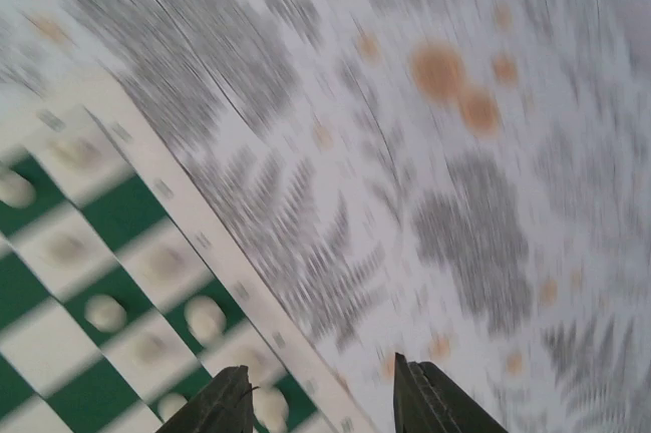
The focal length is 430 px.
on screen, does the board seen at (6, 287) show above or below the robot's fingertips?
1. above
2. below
1
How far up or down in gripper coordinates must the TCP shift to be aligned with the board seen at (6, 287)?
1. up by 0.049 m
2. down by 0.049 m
2
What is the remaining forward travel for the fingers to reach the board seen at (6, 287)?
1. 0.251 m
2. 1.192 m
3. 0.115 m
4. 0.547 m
3
